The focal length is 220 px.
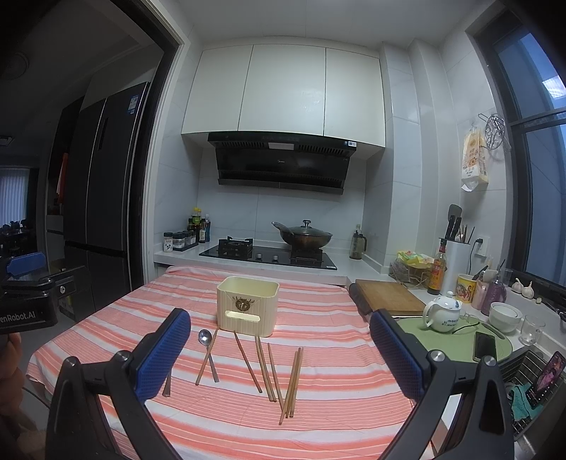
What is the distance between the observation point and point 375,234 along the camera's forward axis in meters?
1.239

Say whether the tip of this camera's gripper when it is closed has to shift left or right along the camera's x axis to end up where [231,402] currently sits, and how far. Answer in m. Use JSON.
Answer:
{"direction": "left", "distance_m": 0.088}

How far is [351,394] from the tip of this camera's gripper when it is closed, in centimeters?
37.2

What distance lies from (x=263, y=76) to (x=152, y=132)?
2.447ft

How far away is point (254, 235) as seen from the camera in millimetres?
1596

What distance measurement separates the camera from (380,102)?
103.4 cm

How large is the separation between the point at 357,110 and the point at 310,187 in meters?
0.628

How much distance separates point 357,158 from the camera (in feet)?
4.780

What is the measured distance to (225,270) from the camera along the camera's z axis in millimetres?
1019

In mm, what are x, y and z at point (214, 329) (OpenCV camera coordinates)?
(-183, 238, 560)

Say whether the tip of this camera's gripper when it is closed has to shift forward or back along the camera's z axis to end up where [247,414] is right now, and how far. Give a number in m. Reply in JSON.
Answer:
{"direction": "forward", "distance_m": 0.159}

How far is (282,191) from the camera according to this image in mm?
1535

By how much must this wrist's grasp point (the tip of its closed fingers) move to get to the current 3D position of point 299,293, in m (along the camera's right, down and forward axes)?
(0.083, 0.167, 0.752)

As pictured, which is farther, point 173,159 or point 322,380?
point 173,159

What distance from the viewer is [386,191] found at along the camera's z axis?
1.087m

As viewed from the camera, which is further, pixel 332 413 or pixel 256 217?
pixel 256 217

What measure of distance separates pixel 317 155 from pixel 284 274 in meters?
0.794

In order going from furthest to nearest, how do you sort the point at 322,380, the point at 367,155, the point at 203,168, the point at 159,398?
1. the point at 203,168
2. the point at 367,155
3. the point at 322,380
4. the point at 159,398

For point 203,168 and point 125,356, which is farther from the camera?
point 203,168

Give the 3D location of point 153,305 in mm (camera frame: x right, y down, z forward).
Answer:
(-419, 204, 615)

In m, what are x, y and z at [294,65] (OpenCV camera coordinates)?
(0.099, -1.135, 1.030)

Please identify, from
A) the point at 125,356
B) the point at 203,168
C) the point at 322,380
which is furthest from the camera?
the point at 203,168

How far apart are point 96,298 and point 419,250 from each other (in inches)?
80.92

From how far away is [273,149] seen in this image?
129.8cm

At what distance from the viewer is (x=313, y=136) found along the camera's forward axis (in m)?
1.116

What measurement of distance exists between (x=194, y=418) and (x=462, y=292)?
1013 mm

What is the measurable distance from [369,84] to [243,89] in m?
0.800
